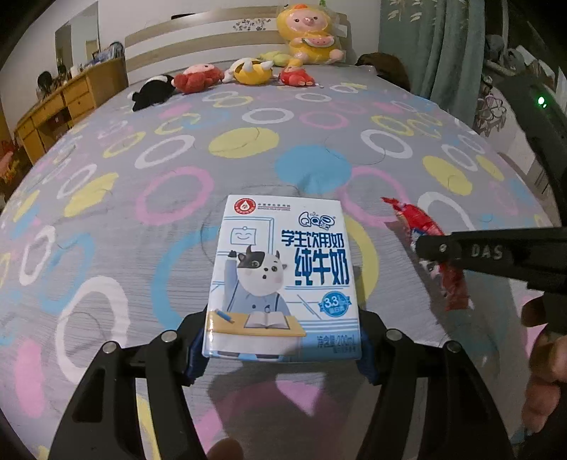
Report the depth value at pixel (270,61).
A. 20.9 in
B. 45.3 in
A
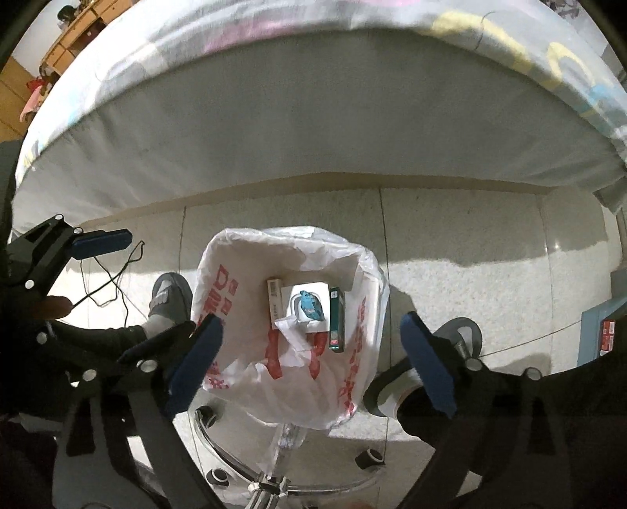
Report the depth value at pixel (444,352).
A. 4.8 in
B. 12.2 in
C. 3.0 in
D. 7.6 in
C
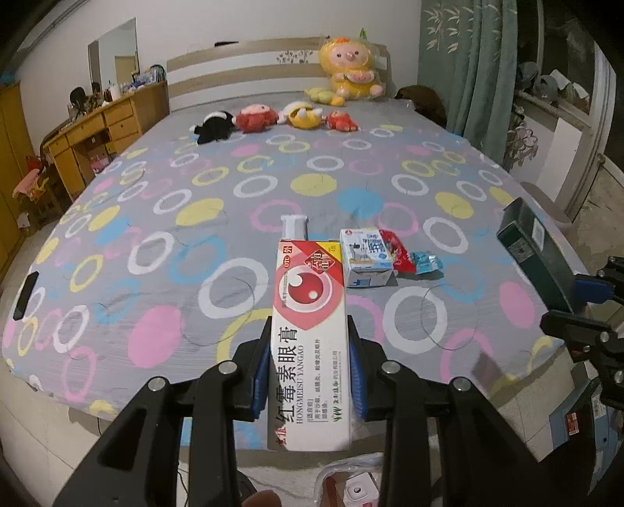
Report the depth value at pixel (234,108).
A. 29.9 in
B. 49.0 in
B
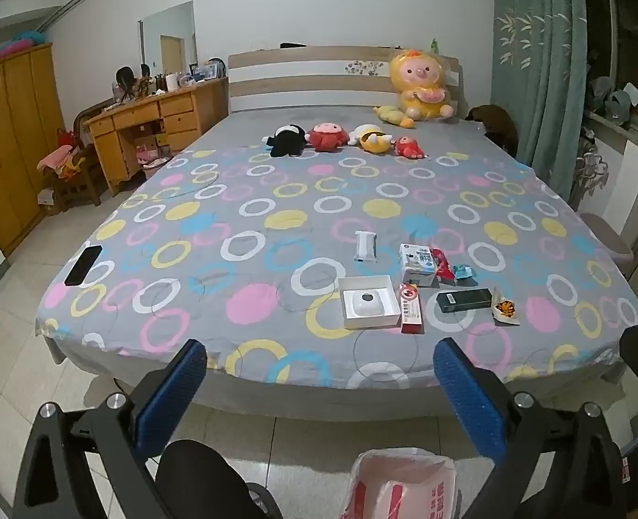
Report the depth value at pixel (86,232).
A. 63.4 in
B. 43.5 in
A
